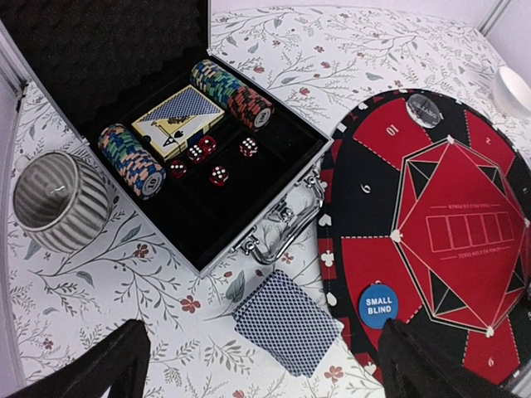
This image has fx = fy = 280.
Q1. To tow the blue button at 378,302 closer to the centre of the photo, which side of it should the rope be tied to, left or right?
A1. Left.

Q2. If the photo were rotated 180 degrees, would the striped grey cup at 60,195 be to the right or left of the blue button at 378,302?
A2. Right.

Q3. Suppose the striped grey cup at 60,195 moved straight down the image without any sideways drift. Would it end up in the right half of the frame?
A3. No.

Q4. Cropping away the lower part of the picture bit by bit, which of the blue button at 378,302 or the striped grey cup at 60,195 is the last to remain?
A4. The striped grey cup.

